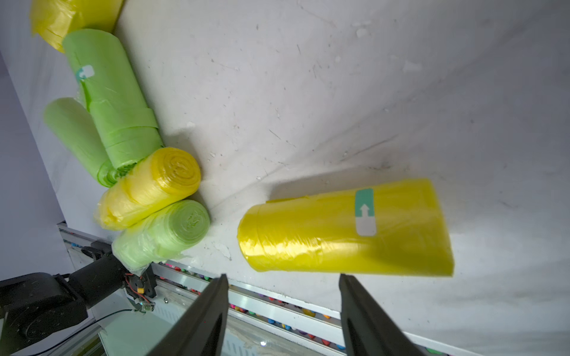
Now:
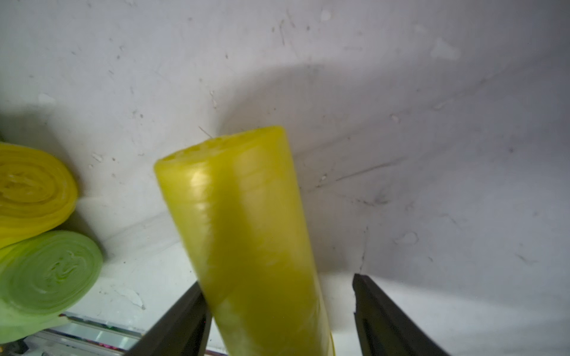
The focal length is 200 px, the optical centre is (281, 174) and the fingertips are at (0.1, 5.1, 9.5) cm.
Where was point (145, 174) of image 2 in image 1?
[237, 162]
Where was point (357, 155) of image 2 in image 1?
[365, 136]
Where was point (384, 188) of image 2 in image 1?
[386, 157]
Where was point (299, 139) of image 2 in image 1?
[327, 131]
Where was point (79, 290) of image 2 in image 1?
[200, 234]
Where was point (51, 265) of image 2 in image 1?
[188, 216]
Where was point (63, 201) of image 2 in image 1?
[196, 179]
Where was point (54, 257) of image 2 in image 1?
[189, 212]
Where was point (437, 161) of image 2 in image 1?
[419, 135]
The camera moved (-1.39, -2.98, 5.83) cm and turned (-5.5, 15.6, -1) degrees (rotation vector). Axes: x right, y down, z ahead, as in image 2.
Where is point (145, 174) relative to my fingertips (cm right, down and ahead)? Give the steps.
Match in image 1: (237, 162)
Lens distortion: small
With the camera's turn undone = (237, 162) rotated by (5.5, -15.6, 1) degrees = (174, 139)
Parallax in y = 139 - 174 = -35 px
Pixels from centre = 139 - 174 = -35 px
Depth = (focal length * move down - pixels from centre * move ahead) / parallax = (200 * (-2.98) - (-35) * 5.83) / (-35) = (-596 - (-204.05)) / (-35) = -391.95 / (-35) = 11.2 cm
Right of the camera = (x - centre x) * depth / focal length = (145 - 281) * 11.2 / 200 = -7.6 cm
Down from the camera = (y - centre y) * depth / focal length = (174 - 174) * 11.2 / 200 = 0.0 cm
From the fingertips = (right, down, depth) - fingertips = (-7.6, 0.0, 11.2) - (0.1, 5.1, 9.5) = (-7.7, -5.1, 1.7) cm
Between the fingers? no
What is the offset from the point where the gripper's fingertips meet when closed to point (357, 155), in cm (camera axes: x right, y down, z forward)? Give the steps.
Match in image 1: (365, 136)
Lens distortion: small
With the camera's turn undone = (365, 136) rotated by (5.5, -15.6, 1) degrees = (308, 120)
Parallax in x = 308 - 357 = -49 px
Pixels from centre = 308 - 281 = 27 px
Depth = (focal length * move right - pixels from centre * move ahead) / parallax = (200 * (-1.39) - 27 * 5.83) / (-49) = (-278 - 157.41) / (-49) = -435.41 / (-49) = 8.9 cm
Right of the camera = (x - centre x) * depth / focal length = (357 - 281) * 8.9 / 200 = 3.4 cm
Down from the camera = (y - centre y) * depth / focal length = (155 - 174) * 8.9 / 200 = -0.8 cm
From the fingertips = (right, down, depth) - fingertips = (3.4, -0.8, 8.9) - (0.1, 5.1, 9.5) = (3.3, -5.9, -0.6) cm
Between the fingers? no
